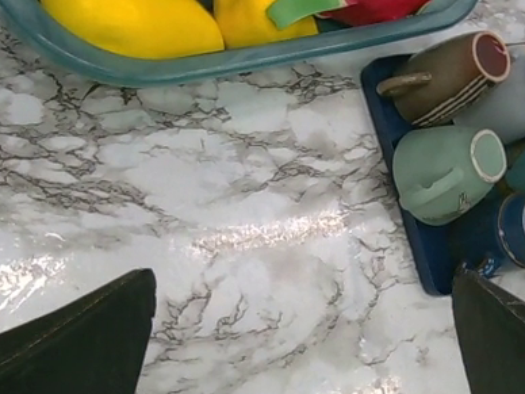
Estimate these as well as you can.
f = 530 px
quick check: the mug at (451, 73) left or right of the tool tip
Right
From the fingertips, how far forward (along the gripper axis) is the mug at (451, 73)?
~0.267 metres
